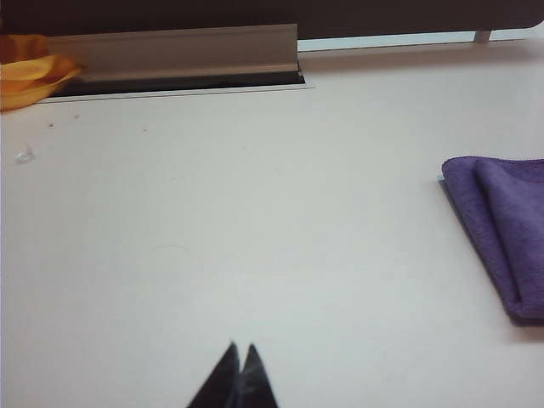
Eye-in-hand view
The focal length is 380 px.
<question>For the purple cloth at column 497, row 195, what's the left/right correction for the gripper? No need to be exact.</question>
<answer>right by 166 mm</answer>
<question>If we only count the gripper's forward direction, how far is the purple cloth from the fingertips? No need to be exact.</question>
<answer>around 187 mm</answer>
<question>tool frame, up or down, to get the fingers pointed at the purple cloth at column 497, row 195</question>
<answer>down</answer>
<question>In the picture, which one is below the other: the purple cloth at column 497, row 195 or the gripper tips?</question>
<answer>the gripper tips</answer>
